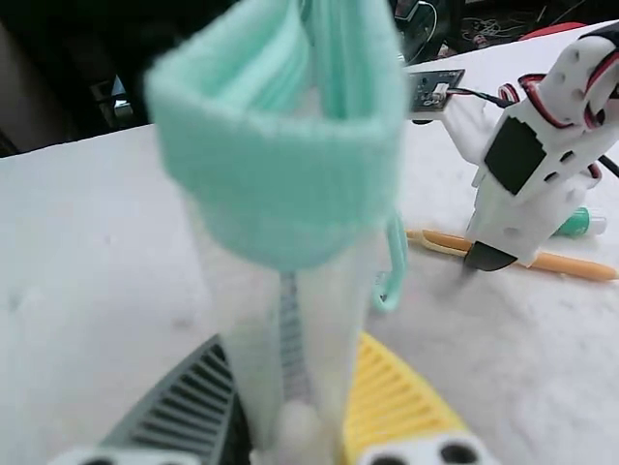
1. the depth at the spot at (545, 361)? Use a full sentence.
Seen from the camera, the spot at (545, 361) lies at a depth of 257 mm.
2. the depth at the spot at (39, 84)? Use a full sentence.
Seen from the camera, the spot at (39, 84) lies at a depth of 1487 mm.
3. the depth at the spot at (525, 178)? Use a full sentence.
Seen from the camera, the spot at (525, 178) lies at a depth of 211 mm.
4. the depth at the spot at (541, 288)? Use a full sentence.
Seen from the camera, the spot at (541, 288) lies at a depth of 292 mm.
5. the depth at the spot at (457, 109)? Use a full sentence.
Seen from the camera, the spot at (457, 109) lies at a depth of 229 mm.
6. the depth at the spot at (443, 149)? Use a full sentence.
Seen from the camera, the spot at (443, 149) lies at a depth of 403 mm.
